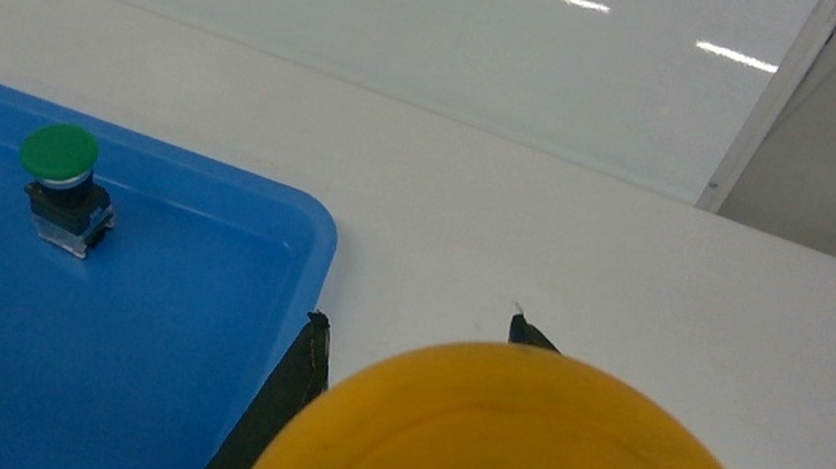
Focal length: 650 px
Facing the lens head-on, would the green-capped button near (58,152) be off to your right or left?
right
If a crop box centered on the yellow cap near (457,455) were slid until it was centered on the green-capped button near (58,152), would it slide right or left?
left
Advising a photographer using on-camera flash on two matching objects: which risks being underexposed, the yellow cap near (457,455) or the green-capped button near (58,152)?
the green-capped button
